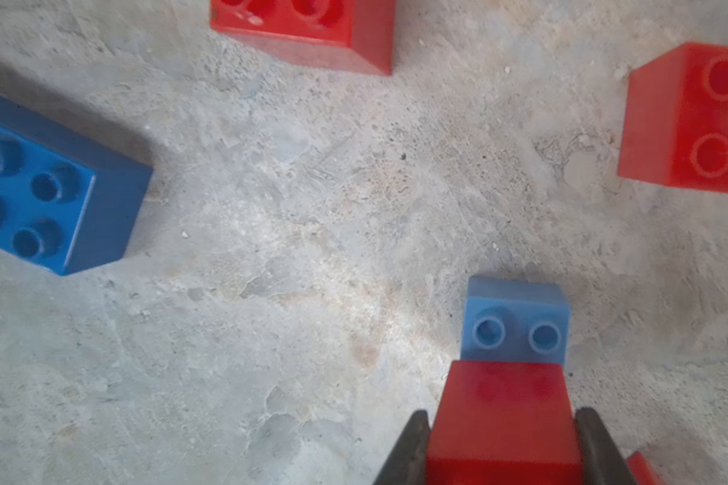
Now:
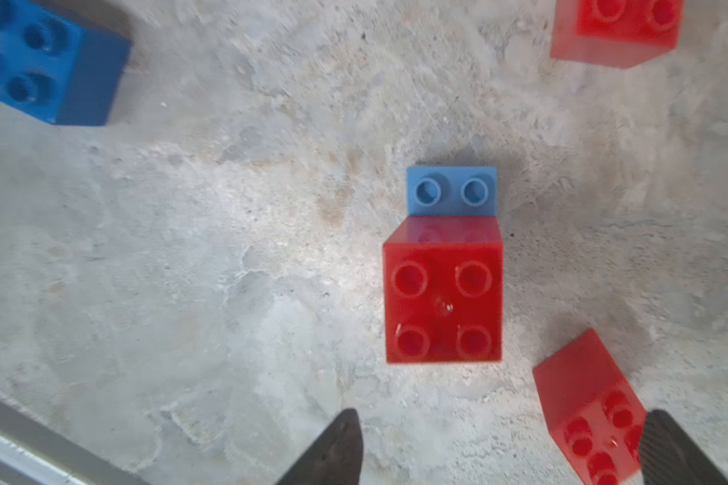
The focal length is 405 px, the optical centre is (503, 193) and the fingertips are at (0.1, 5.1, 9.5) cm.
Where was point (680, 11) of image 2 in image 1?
out of view
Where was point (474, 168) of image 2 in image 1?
[542, 304]
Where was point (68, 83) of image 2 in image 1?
[79, 230]
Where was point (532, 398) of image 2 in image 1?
out of view
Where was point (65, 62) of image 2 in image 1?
[76, 208]
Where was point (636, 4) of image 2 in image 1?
out of view
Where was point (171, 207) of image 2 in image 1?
[190, 344]
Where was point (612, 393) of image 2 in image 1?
out of view
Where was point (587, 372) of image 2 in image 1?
out of view
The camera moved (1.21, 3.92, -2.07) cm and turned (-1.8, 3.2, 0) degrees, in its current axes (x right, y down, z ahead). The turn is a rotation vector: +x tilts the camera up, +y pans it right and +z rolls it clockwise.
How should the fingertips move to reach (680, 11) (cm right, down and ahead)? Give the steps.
Match in image 1: out of view, so can't triangulate
Estimated depth ≈ 12.1 cm
Right of the camera ≈ 5.3 cm
Down from the camera ≈ -5.1 cm
From the fingertips = (right, down, depth) − fingertips = (5.3, -5.1, 12.1) − (0.1, 5.1, 9.5) = (5.2, -10.2, 2.6) cm
Between the fingers? no
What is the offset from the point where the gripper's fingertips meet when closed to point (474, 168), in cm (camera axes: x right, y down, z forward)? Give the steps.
Match in image 1: (542, 304)
Lens distortion: small
Without the rotation = (542, 304) rotated by (1.8, -3.2, 0) degrees = (519, 290)
Shift in y = 290 − 168 = 122 px
Pixels from centre = 290 − 193 = 97 px
Depth = (focal length × move down − pixels from centre × move ahead) ÷ shift = (405 × 3.92 − 97 × (-2.07)) ÷ 122 = (1587.6 − (-200.79)) ÷ 122 = 1788.39 ÷ 122 = 14.7 cm
Right of the camera = (x − centre x) × depth ÷ focal length = (474 − 503) × 14.7 ÷ 405 = -1.1 cm
Down from the camera = (y − centre y) × depth ÷ focal length = (168 − 193) × 14.7 ÷ 405 = -0.9 cm
From the fingertips = (right, down, depth) − fingertips = (-1.1, -0.9, 14.7) − (0.1, 5.1, 9.5) = (-1.2, -6.0, 5.2) cm
Between the fingers? no
